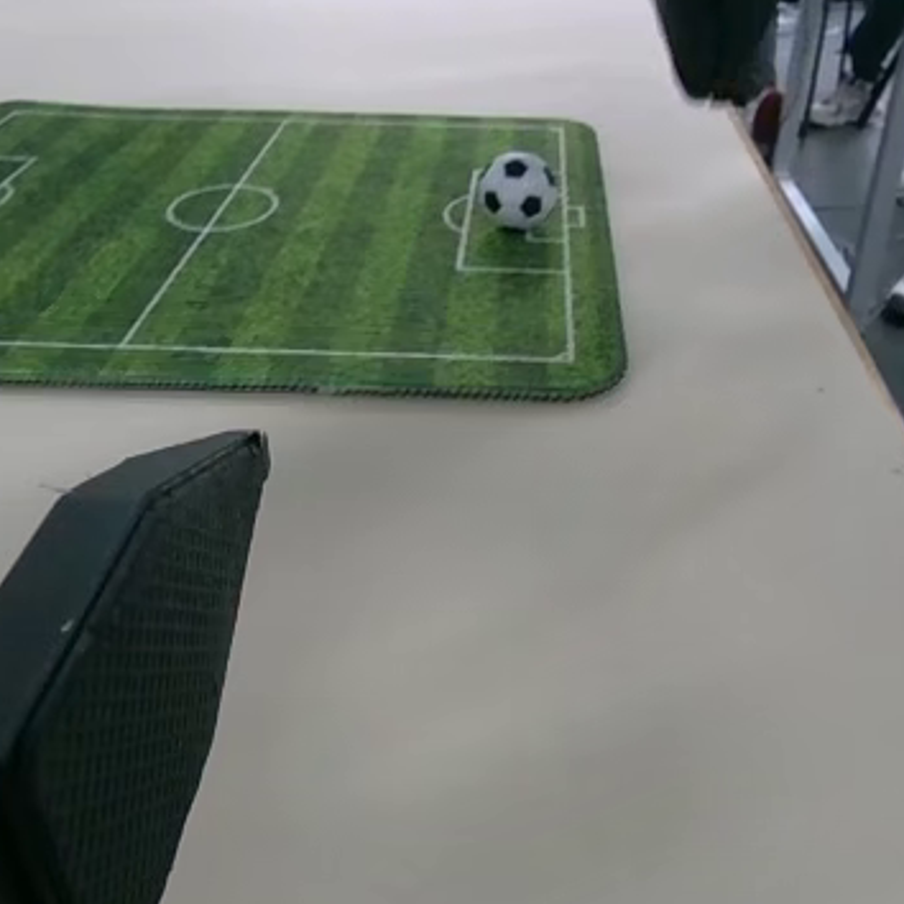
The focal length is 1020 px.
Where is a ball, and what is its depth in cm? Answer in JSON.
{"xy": [519, 195], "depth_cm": 29.0}
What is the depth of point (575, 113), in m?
0.395
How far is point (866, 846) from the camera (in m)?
0.134
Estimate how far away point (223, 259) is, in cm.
27.3
